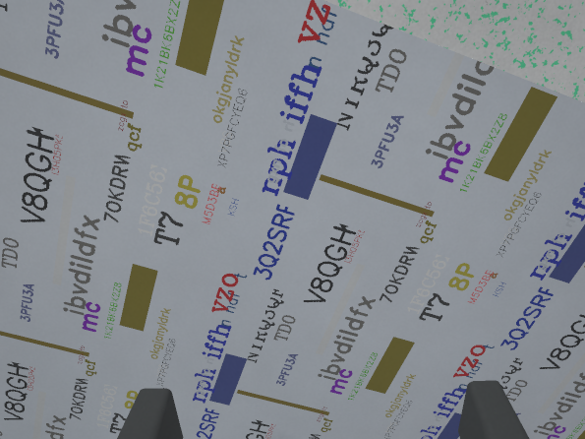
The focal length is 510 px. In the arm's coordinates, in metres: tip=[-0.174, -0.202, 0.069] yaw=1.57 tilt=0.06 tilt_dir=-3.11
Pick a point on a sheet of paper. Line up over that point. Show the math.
Sheet of paper: at (299, 241)
Where the gripper would land: (317, 319)
Offset right in the image: about -0.005 m
Offset up in the image: about 0.030 m
Image right, in the arm's axes = (cos(yaw), sin(yaw)) = (cos(1.57), sin(1.57)) = (0.001, 1.000)
Image up, in the arm's axes = (-sin(yaw), cos(yaw)) = (-1.000, 0.001)
Move = offset right * image right + offset up * image up = -0.005 * (0.001, 1.000) + 0.030 * (-1.000, 0.001) = (-0.030, -0.005) m
Goal = tip + move = (-0.174, -0.202) + (-0.030, -0.005) = (-0.204, -0.207) m
Length of the move = sqrt((-0.030)^2 + (-0.005)^2) = 0.030 m
Already lined up (within 0.02 m)? 0.030 >= 0.02, so no
